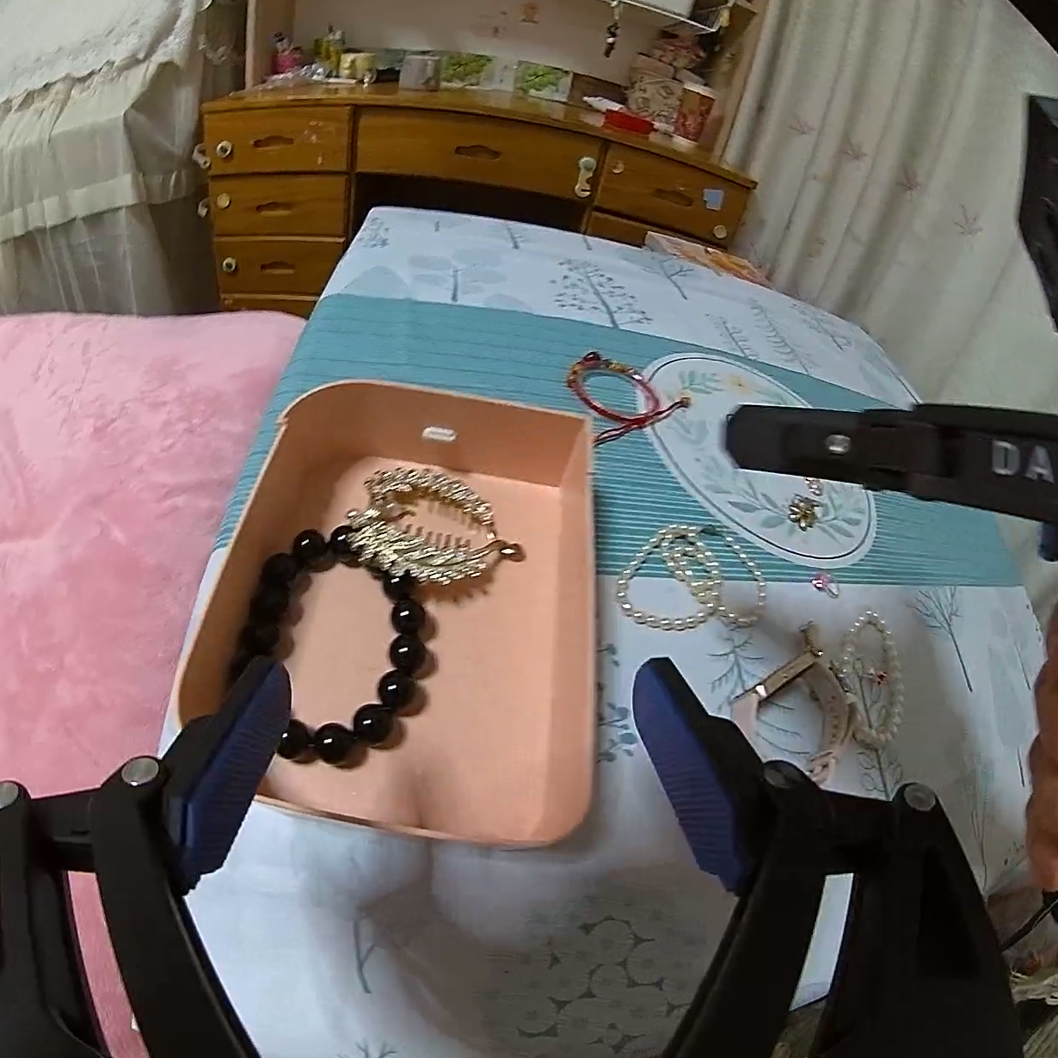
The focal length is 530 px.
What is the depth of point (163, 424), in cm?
43.5
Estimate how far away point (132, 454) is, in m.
0.410
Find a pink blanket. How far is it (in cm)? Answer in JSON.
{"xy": [11, 570], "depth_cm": 32.7}
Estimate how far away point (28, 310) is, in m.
0.960
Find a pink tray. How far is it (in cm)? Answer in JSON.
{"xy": [494, 761], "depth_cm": 18.2}
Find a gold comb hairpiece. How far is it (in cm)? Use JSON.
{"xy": [432, 555], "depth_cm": 21.2}
